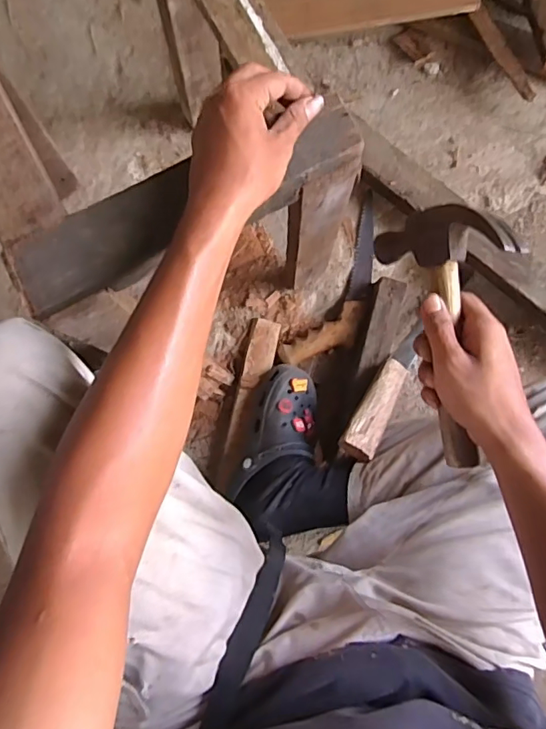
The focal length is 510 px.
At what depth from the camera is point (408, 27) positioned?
0.832 m

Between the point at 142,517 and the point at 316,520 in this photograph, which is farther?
the point at 316,520

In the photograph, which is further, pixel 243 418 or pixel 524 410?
pixel 243 418

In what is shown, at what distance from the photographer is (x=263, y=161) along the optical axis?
37.9 cm

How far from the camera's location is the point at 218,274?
0.373m

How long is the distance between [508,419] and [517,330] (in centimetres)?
50.7

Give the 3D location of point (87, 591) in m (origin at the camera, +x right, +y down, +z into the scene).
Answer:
(-0.100, 0.122, 0.279)

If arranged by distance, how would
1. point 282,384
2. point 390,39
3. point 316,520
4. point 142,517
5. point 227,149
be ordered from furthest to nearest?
1. point 390,39
2. point 282,384
3. point 316,520
4. point 227,149
5. point 142,517

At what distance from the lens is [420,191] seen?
30.27 inches

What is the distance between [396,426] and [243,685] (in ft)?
1.534

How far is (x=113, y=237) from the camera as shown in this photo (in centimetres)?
42.2

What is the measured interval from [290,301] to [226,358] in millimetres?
135

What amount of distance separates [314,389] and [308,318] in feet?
0.390

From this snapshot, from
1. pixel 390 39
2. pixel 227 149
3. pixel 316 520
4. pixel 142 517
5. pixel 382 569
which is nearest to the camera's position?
pixel 142 517

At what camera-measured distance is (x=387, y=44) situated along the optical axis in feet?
2.749

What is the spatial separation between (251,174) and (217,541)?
31.8 centimetres

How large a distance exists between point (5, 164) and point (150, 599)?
1.271 ft

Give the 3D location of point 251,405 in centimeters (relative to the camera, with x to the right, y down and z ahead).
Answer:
(-3.2, 6.2, 77.9)

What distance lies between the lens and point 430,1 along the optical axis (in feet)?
2.601

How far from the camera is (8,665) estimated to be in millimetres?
249

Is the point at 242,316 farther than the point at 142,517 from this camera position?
Yes

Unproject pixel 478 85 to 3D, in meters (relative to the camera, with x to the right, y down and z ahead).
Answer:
(0.338, -0.459, 0.831)

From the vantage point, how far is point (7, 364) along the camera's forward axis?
36.7cm
